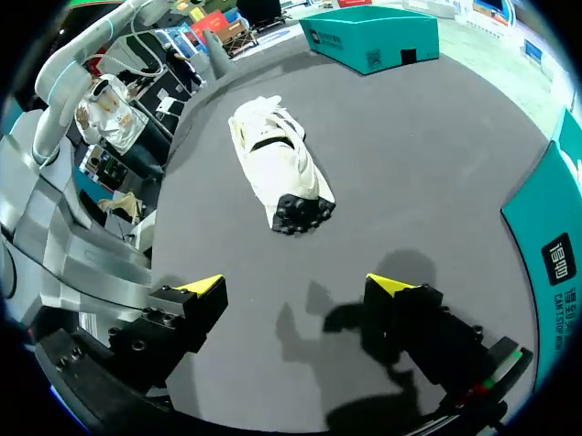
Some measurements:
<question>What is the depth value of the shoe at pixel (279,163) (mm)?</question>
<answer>It's about 188 millimetres away.</answer>
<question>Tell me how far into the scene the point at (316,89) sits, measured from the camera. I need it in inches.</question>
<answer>Roughly 15.0 inches from the viewpoint.</answer>
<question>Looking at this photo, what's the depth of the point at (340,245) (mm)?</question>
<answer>That's 224 millimetres.</answer>
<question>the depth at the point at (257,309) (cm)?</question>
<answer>The camera is 22.7 centimetres from the point at (257,309).</answer>
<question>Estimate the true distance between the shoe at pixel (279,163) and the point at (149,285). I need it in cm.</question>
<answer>roughly 69.8 centimetres</answer>
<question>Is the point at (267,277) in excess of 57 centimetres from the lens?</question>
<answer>nope</answer>
